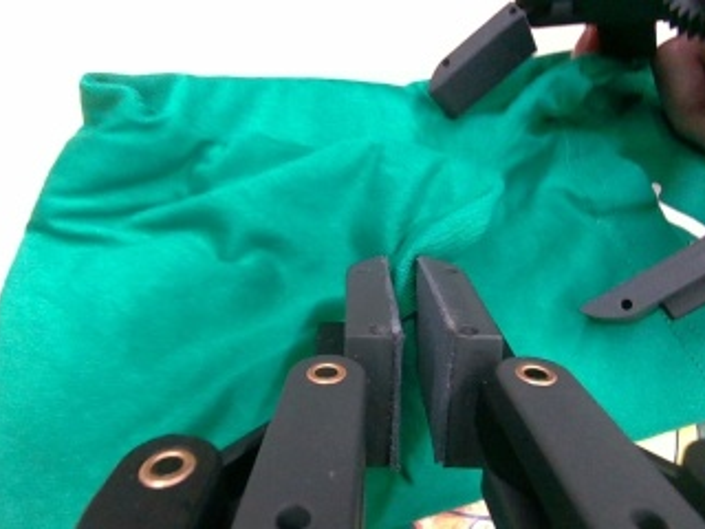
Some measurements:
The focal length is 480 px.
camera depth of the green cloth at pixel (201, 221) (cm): 10.9
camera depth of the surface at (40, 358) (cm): 8.5
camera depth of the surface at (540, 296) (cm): 12.5
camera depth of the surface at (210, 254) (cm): 10.6
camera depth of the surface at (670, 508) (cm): 4.5
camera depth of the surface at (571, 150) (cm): 16.3
